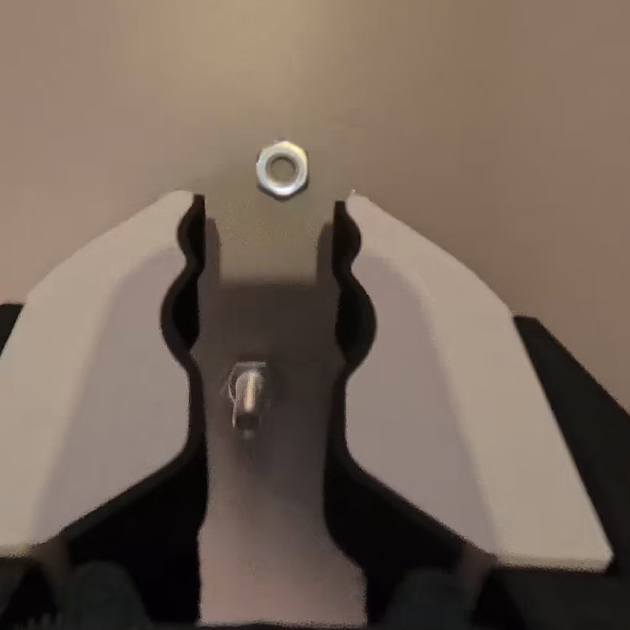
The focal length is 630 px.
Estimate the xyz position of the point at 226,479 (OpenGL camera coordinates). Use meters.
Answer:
(-0.026, -0.046, -0.186)

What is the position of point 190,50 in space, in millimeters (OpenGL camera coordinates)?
(-33, 71, -157)

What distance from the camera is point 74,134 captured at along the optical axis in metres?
0.160

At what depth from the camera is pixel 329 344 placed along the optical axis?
18.0 centimetres

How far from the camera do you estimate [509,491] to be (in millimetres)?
73

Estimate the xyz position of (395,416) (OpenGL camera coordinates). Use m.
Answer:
(0.010, -0.012, -0.080)

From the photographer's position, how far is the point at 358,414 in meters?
0.079

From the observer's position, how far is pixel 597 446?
78 millimetres

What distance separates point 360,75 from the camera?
16.3 centimetres

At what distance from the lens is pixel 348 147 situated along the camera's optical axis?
0.167 metres

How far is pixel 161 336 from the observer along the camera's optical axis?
3.44 inches

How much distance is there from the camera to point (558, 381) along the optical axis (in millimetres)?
87
